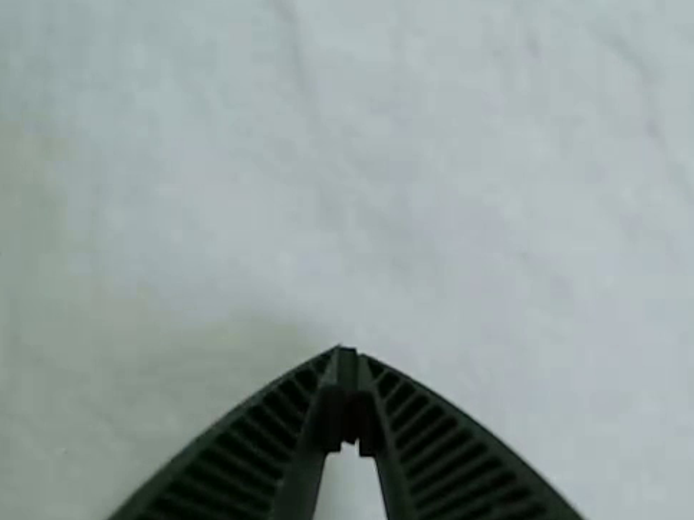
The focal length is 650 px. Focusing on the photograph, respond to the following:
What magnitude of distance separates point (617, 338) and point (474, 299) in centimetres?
3.2

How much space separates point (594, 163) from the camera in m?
0.146

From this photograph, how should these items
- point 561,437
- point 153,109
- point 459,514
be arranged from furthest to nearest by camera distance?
point 153,109 → point 561,437 → point 459,514

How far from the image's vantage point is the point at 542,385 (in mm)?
139

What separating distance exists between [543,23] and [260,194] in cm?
7.8

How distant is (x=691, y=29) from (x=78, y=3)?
0.148m

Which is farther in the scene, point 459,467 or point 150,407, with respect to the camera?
point 150,407

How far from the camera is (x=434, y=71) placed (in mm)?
154

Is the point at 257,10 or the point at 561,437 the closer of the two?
the point at 561,437

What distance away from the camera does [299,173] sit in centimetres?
15.3

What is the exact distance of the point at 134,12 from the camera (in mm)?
165

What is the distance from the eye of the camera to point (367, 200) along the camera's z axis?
0.151 metres

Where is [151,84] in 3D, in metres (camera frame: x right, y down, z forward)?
(-0.047, -0.042, 0.161)

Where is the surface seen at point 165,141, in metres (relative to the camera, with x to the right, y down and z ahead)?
(-0.043, -0.028, 0.158)

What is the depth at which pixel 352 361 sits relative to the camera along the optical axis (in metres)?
0.128

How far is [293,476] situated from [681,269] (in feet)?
0.318

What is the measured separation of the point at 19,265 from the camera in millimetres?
157

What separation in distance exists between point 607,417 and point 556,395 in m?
0.011

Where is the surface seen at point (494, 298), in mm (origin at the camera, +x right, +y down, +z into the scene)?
(33, 9, 143)

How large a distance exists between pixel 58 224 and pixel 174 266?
0.030m

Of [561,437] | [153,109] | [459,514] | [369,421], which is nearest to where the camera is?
[459,514]

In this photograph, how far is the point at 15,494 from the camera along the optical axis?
14.8cm
